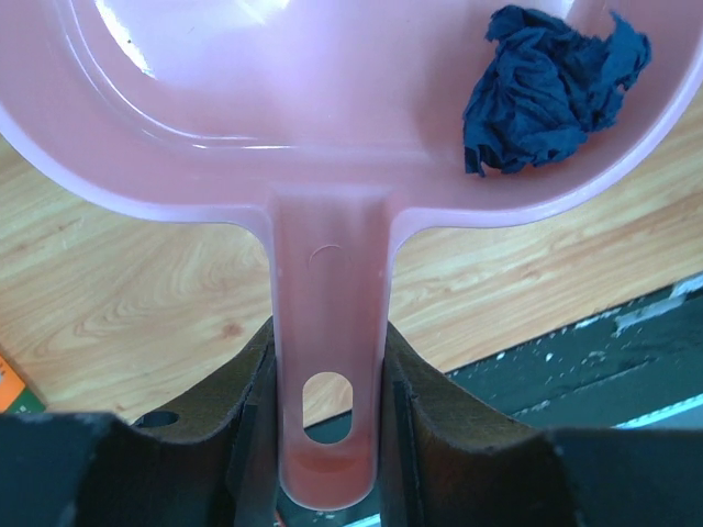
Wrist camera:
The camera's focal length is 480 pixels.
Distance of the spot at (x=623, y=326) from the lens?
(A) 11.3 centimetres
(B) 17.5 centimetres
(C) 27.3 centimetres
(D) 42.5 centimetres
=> D
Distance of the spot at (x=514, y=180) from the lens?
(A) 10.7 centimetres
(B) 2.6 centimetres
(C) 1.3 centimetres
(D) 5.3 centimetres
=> A
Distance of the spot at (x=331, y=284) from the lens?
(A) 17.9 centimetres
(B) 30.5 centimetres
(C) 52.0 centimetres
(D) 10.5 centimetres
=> D
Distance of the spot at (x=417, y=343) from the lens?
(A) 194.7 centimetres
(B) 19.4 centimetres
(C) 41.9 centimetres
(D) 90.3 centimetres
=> C
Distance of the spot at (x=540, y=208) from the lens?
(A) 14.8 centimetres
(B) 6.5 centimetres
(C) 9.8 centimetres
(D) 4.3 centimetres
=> C
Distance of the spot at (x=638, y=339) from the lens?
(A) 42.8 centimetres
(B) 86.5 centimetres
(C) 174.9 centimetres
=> A
